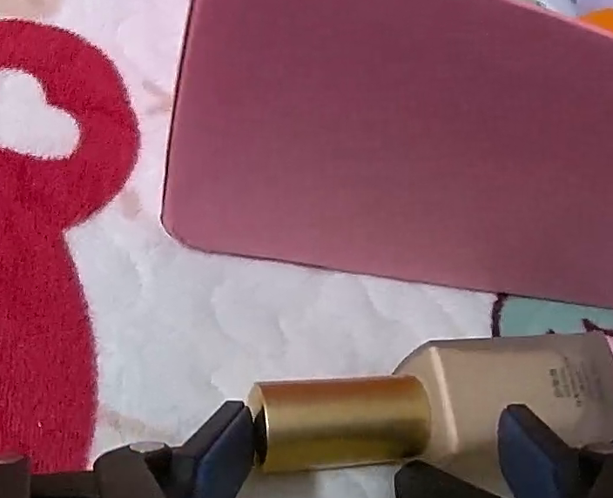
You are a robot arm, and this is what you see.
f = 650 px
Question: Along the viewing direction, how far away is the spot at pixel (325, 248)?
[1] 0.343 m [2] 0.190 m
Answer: [2]

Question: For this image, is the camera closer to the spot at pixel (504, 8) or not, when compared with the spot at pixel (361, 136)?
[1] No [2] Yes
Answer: [2]

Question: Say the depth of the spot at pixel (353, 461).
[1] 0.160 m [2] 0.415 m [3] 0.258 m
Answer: [1]

